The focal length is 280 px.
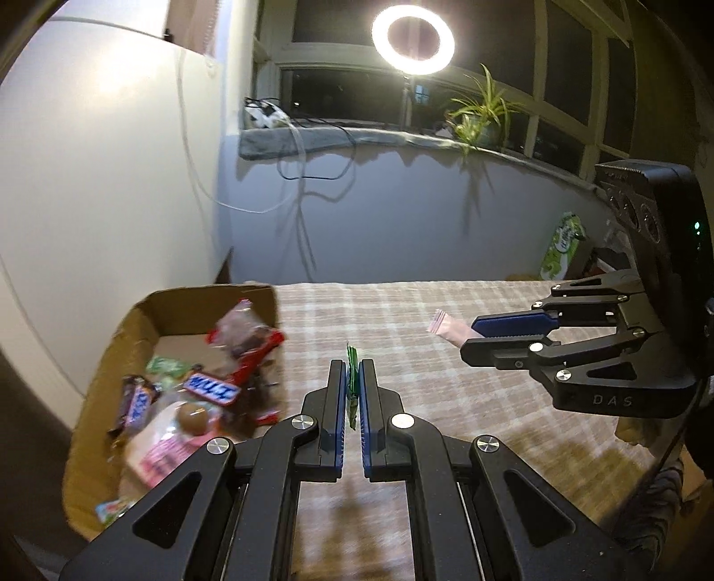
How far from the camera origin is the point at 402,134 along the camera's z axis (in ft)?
2.011

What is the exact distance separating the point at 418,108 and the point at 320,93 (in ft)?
1.708

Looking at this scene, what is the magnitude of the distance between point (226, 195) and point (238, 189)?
3.6 centimetres

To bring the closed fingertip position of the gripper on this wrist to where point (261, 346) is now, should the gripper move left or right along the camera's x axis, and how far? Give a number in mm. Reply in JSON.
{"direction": "left", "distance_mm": 67}

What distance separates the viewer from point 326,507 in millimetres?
159

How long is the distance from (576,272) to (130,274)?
1293mm

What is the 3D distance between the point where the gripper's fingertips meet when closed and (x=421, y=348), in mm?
188

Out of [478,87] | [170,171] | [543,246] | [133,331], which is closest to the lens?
[133,331]

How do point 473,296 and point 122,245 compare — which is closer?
point 122,245

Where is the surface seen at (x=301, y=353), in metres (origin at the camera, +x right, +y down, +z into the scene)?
(-0.053, 0.060, 0.285)

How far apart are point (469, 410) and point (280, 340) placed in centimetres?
19.0

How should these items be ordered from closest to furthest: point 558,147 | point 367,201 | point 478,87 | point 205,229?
1. point 205,229
2. point 367,201
3. point 478,87
4. point 558,147

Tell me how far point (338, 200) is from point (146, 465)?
70.1 cm

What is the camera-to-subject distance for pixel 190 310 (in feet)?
0.879

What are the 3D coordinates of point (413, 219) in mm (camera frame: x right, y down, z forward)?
(179, -224, 760)

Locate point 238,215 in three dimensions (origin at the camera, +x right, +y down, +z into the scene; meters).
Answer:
(-0.312, -0.224, 0.689)

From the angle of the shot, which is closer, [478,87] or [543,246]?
[543,246]

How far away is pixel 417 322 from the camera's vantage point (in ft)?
1.097

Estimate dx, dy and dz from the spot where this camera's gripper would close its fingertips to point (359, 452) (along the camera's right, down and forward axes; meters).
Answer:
(0.007, 0.092, 0.068)

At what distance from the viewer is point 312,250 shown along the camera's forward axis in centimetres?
78.1

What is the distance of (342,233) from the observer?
2.496ft

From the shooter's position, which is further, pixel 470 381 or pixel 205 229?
pixel 205 229

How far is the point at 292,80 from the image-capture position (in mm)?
1041

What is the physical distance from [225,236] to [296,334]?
1.630 feet

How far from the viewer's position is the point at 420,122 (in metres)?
1.231

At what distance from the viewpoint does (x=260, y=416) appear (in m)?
0.207

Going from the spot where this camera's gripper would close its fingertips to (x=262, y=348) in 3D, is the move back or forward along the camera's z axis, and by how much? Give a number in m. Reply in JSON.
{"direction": "forward", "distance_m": 0.066}
